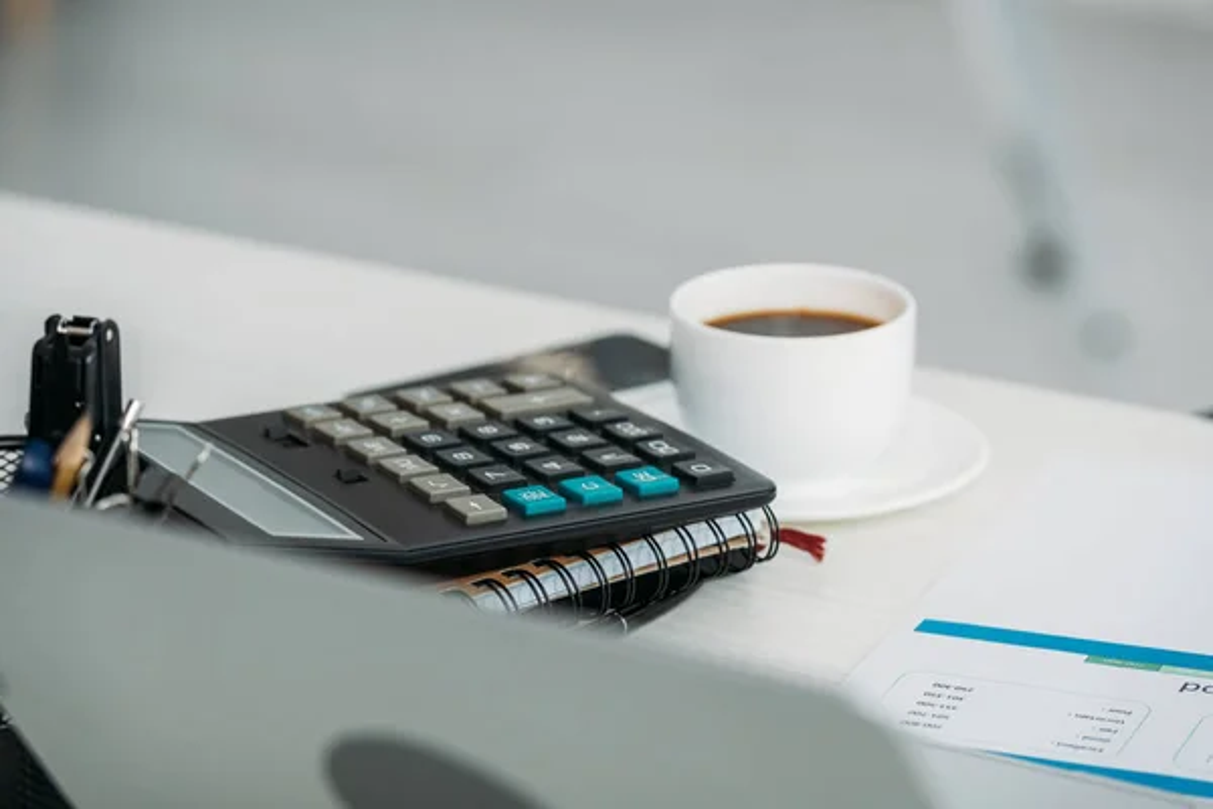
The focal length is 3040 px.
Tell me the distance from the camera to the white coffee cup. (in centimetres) 105.9
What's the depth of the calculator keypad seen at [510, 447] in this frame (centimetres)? 100.8
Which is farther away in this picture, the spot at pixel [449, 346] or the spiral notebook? spot at pixel [449, 346]
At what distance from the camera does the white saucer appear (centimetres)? 109.0
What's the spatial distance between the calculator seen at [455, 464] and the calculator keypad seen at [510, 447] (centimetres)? 2.5
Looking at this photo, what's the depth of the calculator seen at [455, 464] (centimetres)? 99.0
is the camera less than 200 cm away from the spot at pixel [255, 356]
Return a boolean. true
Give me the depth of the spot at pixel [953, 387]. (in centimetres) 122.1
